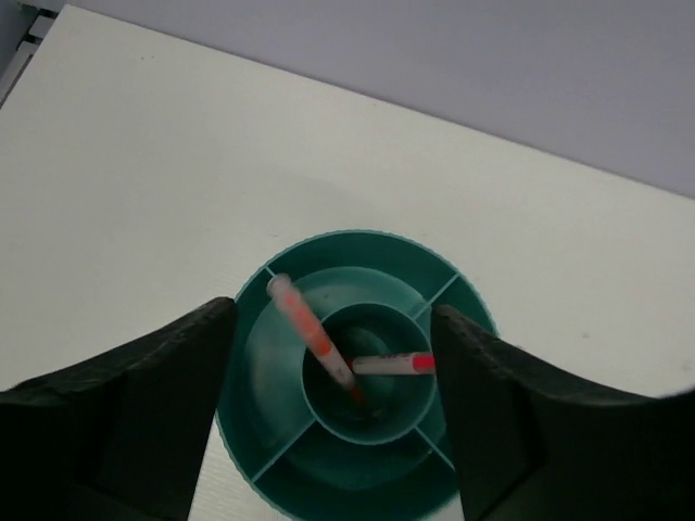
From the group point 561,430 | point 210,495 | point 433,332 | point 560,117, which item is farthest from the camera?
point 560,117

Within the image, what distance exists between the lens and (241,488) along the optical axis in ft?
0.91

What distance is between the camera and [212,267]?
0.32m

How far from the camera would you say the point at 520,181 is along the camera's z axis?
13.98 inches

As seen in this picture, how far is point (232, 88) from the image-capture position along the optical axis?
0.36 meters

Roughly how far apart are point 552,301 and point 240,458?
0.25 metres

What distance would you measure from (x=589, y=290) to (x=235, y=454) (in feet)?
0.94

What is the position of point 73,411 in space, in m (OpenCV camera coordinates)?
(-0.042, 0.022, 0.064)

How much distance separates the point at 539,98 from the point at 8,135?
40.9 cm

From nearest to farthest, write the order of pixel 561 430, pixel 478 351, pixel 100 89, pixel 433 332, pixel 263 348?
1. pixel 561 430
2. pixel 478 351
3. pixel 433 332
4. pixel 263 348
5. pixel 100 89

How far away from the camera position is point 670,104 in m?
0.29

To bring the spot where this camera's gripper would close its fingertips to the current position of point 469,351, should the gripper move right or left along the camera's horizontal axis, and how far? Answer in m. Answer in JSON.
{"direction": "right", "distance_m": 0.036}

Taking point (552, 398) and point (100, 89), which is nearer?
point (552, 398)

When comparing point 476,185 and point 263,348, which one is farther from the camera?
point 476,185

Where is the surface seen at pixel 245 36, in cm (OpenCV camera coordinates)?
(-8.2, -18.4, 34.2)

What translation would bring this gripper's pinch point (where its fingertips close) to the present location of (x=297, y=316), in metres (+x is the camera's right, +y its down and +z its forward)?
(-0.012, 0.002, 0.007)

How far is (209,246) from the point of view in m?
0.32

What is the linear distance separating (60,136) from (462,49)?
0.31 m

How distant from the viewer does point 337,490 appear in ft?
0.71

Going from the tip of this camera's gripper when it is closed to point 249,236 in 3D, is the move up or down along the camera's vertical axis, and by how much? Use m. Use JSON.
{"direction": "up", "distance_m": 0.038}

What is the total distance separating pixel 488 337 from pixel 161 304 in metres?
0.26

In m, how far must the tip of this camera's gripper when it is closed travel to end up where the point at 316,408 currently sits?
0.07

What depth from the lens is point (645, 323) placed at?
12.98 inches

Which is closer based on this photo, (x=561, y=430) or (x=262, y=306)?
(x=561, y=430)

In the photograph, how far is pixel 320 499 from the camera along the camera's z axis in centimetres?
20.8

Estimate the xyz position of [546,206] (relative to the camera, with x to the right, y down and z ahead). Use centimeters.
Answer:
(16.5, -4.8, 35.1)

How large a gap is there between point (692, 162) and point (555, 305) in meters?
0.15
